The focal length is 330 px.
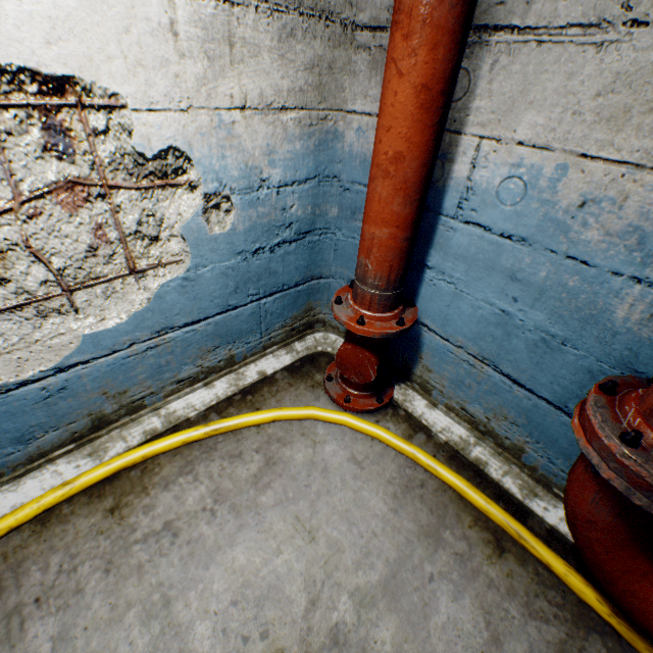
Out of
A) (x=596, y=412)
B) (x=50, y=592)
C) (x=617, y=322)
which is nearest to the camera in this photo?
(x=596, y=412)

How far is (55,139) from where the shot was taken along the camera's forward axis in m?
1.07

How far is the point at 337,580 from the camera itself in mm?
1442

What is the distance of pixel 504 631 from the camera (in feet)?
4.42

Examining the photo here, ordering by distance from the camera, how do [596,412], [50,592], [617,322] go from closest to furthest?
[596,412] < [617,322] < [50,592]

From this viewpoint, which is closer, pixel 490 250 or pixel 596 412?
pixel 596 412

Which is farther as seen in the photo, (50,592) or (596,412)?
(50,592)

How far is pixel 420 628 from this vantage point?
1.34m

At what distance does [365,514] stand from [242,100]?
202 centimetres

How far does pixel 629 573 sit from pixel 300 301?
2009mm

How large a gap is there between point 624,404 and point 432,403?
1082 mm

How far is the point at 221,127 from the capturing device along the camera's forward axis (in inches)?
54.6

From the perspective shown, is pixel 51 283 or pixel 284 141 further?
pixel 284 141

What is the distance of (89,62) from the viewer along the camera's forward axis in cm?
103

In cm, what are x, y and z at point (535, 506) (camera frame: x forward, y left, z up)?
(171, -109, -94)

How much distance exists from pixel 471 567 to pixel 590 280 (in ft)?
4.48

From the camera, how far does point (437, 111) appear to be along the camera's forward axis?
120cm

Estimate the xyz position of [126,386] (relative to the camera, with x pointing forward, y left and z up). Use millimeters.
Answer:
(1704, 1046, -312)

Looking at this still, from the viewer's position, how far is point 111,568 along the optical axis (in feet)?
4.64

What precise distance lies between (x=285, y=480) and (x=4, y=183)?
5.54ft

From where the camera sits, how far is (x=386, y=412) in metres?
2.18

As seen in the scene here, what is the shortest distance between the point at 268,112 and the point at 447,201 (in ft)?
3.02

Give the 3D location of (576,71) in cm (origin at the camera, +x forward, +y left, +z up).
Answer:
(106, -81, 83)
